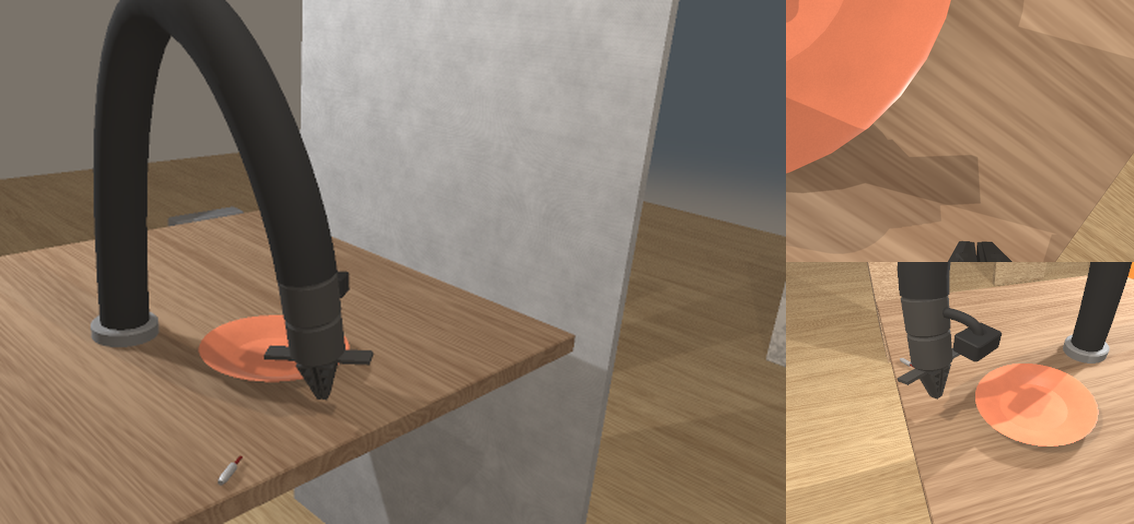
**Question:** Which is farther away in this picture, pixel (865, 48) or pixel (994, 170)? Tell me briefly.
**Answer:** Pixel (994, 170) is further.

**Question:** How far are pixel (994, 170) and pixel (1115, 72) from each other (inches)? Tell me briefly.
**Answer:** Best guess: 3.0 inches.

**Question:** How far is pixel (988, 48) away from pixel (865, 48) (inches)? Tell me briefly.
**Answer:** roughly 2.2 inches

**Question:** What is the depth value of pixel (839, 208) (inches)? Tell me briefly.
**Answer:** I'd estimate 5.0 inches.

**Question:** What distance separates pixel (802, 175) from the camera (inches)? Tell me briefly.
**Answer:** The camera is 4.9 inches from pixel (802, 175).

